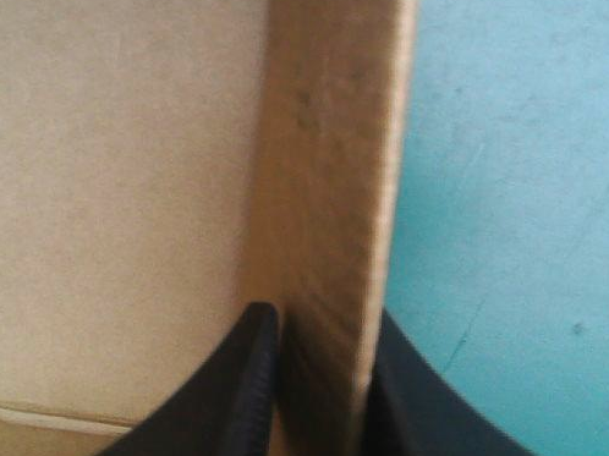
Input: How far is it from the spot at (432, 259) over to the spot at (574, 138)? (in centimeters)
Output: 5.8 centimeters
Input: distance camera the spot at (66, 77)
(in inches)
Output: 7.2 inches
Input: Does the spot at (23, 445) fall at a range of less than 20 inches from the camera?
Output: yes
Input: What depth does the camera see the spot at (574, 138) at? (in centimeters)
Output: 18.5 centimeters
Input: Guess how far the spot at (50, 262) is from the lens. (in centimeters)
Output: 19.6 centimeters
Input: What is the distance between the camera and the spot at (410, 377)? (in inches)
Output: 3.6 inches
